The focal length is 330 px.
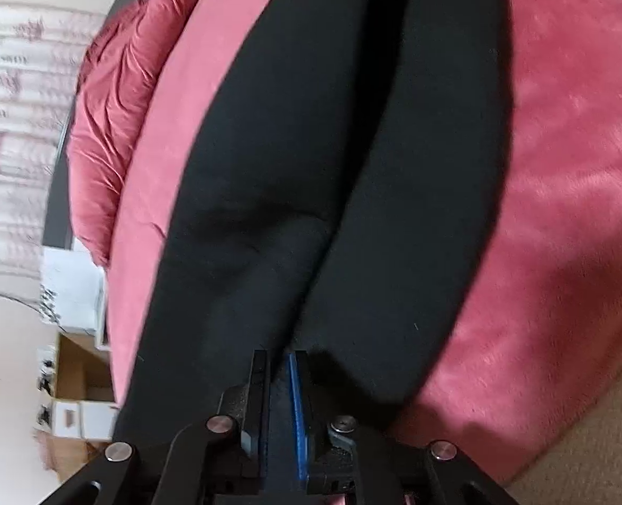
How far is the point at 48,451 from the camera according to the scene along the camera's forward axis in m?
1.127

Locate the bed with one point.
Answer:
(594, 169)

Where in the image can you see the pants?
(330, 158)

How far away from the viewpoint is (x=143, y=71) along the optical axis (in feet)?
3.050

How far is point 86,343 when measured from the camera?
1892mm

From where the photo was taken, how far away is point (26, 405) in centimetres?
136.3

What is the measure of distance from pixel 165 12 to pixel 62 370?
7.183ft

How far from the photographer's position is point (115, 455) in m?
0.056

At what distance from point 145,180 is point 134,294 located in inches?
9.98

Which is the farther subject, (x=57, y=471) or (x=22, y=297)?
(x=22, y=297)

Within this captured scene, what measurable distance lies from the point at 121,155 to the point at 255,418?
48.40 inches

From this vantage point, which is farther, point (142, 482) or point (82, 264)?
point (82, 264)

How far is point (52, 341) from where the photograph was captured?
1733 millimetres

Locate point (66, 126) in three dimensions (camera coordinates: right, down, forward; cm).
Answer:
(-139.4, -77.2, 140.0)

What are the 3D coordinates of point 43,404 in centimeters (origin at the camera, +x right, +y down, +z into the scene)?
(-179.5, 102.4, 146.9)

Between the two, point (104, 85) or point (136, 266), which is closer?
point (136, 266)

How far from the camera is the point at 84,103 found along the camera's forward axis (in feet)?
3.321

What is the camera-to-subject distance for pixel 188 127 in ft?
1.325

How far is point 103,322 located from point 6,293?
2.699ft
